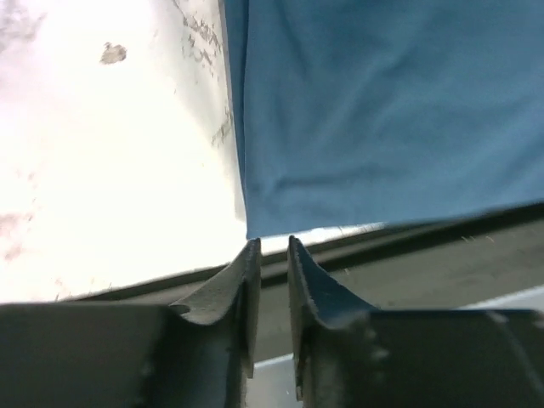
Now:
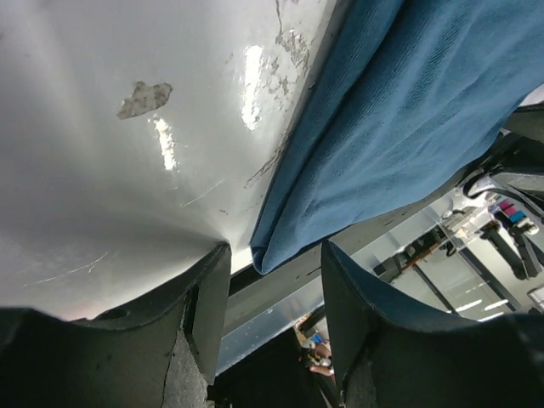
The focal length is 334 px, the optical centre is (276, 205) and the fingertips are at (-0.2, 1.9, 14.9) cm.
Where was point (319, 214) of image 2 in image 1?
[296, 195]
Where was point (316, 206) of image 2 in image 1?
[286, 184]
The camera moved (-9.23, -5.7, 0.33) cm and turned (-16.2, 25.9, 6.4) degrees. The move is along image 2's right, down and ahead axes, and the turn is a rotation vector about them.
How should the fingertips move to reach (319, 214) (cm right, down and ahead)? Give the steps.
Same point in image 1: (296, 195)
Lens distortion: small
Corrected for the turn = (296, 195) rotated by (16.2, -25.9, -6.4) degrees = (126, 97)
Shift in x = 126 − 319 = -193 px
Pixels from centre = 126 − 276 = -150 px
Depth = (focal length × move right − pixels from centre × move ahead) ÷ shift = (334 × (-9.23) − (-150) × 0.33) ÷ (-193) = (-3082.82 − (-49.5)) ÷ (-193) = -3033.32 ÷ (-193) = 15.7 cm
Right of the camera = (x − centre x) × depth ÷ focal length = (319 − 276) × 15.7 ÷ 334 = 2.0 cm
Down from the camera = (y − centre y) × depth ÷ focal length = (214 − 205) × 15.7 ÷ 334 = 0.4 cm
Offset = (right, down, depth) − fingertips = (2.0, 0.4, 15.7) − (-0.2, 1.9, 14.9) = (2.2, -1.5, 0.8) cm
Between the fingers? no
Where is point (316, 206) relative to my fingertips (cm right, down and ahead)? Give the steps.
Same point in image 1: (286, 184)
Lens distortion: small
Corrected for the turn = (286, 184) rotated by (16.2, -25.9, -6.4) degrees = (111, 84)
Shift in x = 111 − 316 = -205 px
Pixels from centre = 111 − 276 = -165 px
Depth = (focal length × move right − pixels from centre × move ahead) ÷ shift = (334 × (-9.23) − (-165) × 0.33) ÷ (-205) = (-3082.82 − (-54.45)) ÷ (-205) = -3028.37 ÷ (-205) = 14.8 cm
Right of the camera = (x − centre x) × depth ÷ focal length = (316 − 276) × 14.8 ÷ 334 = 1.8 cm
Down from the camera = (y − centre y) × depth ÷ focal length = (206 − 205) × 14.8 ÷ 334 = 0.0 cm
Offset = (right, down, depth) − fingertips = (1.8, 0.0, 14.8) − (-0.2, 1.9, 14.9) = (2.0, -1.9, -0.1) cm
Between the fingers? maybe
